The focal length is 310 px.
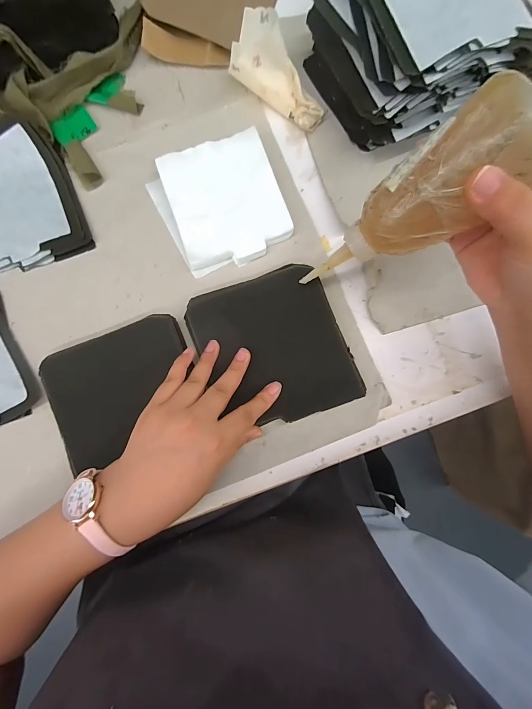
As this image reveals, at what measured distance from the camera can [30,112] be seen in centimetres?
30.5

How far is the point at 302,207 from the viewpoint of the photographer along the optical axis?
0.320 metres

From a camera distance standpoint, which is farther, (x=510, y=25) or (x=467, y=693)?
(x=510, y=25)

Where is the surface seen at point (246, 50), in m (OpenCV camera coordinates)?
(-0.019, -0.296, 0.302)

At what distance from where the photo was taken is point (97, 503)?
0.698 ft

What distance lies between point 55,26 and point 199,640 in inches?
20.43

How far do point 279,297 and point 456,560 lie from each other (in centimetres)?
24.4

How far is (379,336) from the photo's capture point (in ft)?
0.994

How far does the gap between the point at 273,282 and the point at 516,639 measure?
28.4 centimetres

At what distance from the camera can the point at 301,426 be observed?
0.295 meters

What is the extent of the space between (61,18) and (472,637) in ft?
1.887

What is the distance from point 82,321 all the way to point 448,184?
32.1 centimetres

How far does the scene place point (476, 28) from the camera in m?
0.238

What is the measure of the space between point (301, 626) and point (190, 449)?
0.127 meters

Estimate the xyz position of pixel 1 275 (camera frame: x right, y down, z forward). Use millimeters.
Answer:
(-265, -80, 310)

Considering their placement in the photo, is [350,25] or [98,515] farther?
[350,25]

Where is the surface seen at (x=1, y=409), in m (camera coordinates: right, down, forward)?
(-0.247, 0.051, 0.290)

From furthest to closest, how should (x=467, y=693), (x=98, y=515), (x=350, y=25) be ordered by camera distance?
(x=350, y=25), (x=98, y=515), (x=467, y=693)

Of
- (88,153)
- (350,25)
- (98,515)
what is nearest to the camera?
(98,515)

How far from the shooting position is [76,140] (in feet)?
1.064

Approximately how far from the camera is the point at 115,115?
12.99 inches

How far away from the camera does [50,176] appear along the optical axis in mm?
315
